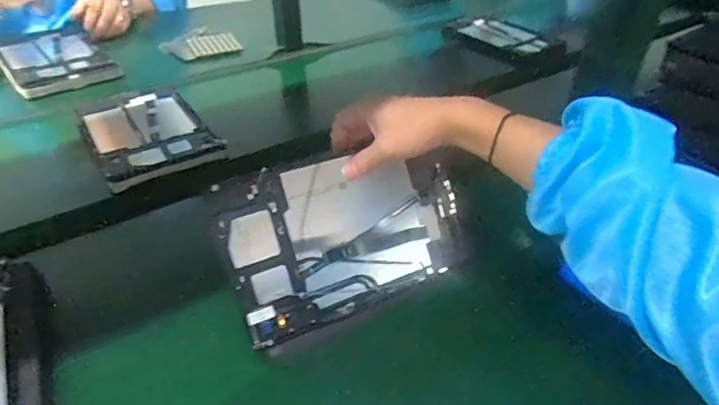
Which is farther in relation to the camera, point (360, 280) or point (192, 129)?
point (192, 129)

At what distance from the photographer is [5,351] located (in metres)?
0.44

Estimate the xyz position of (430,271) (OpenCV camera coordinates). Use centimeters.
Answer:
(7.4, 7.3, 51.0)

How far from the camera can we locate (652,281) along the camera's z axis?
1.008 feet

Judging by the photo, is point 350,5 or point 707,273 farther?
point 350,5

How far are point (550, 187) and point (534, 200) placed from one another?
0.02 metres

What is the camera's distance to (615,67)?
60.0 cm

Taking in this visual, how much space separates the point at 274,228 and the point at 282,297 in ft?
0.21

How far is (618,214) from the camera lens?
0.32 m

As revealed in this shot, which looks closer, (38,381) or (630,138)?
(630,138)

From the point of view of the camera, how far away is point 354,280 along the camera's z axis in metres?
0.47

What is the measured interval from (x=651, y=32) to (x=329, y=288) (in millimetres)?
431

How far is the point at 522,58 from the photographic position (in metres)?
1.02

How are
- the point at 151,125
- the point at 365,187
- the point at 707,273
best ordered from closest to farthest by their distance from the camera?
1. the point at 707,273
2. the point at 365,187
3. the point at 151,125

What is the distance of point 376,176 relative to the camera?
0.63 m

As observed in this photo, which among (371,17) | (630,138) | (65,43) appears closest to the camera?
(630,138)

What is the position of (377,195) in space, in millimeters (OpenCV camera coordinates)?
(24, -8, 639)

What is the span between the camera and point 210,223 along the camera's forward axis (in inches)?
16.74

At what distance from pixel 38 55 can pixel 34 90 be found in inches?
4.54

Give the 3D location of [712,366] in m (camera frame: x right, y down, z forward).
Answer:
(0.209, 0.097, 0.276)

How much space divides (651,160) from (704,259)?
2.70 inches

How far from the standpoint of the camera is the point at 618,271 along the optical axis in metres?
0.32

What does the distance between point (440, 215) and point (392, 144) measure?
11.3cm
